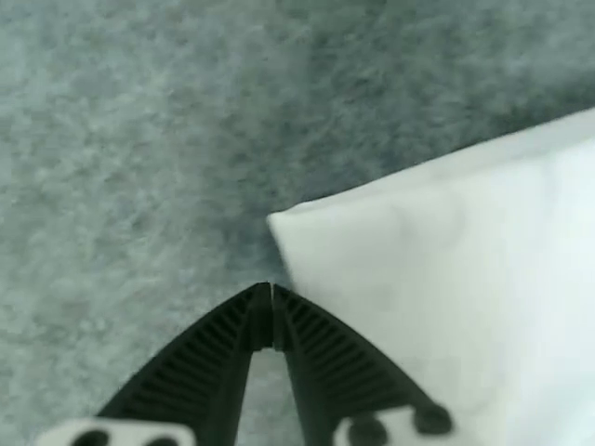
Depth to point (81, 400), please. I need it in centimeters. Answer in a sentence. Point (81, 400) sits 15.0 cm from the camera.
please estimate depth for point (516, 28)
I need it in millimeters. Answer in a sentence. The range from the camera to point (516, 28) is 128 mm.
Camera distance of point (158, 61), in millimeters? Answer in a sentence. The range from the camera to point (158, 61) is 133 mm.
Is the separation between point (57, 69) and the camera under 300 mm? yes
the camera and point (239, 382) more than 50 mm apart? yes
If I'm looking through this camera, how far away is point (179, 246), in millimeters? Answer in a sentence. The range from the camera to point (179, 246) is 141 mm.
